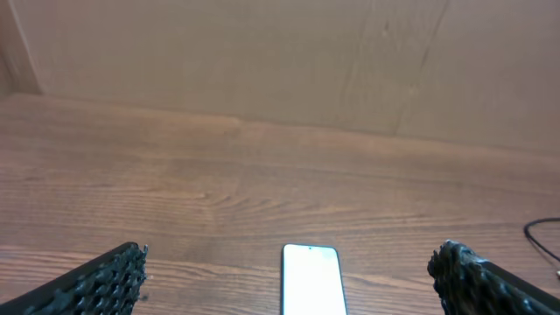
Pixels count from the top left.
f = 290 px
the phone vertical alignment error from the tool axis, hand camera (cm; count up as positive): -21.9
the phone lateral side vs the fingertips: right
sensor-to-phone distance (cm): 35.8
